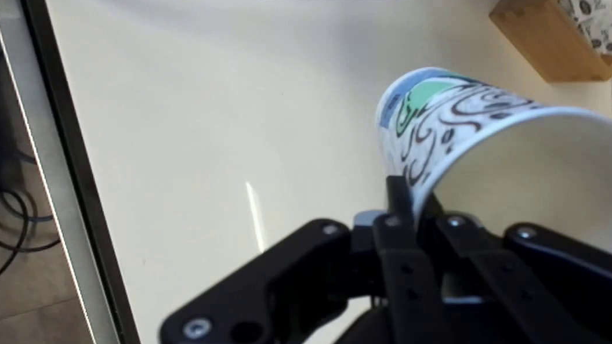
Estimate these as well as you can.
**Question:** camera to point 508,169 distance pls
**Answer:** 192 millimetres.

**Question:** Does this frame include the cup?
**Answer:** Yes.

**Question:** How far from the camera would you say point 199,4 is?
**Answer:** 283 millimetres.

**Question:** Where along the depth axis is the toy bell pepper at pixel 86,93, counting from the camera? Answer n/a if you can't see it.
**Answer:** n/a

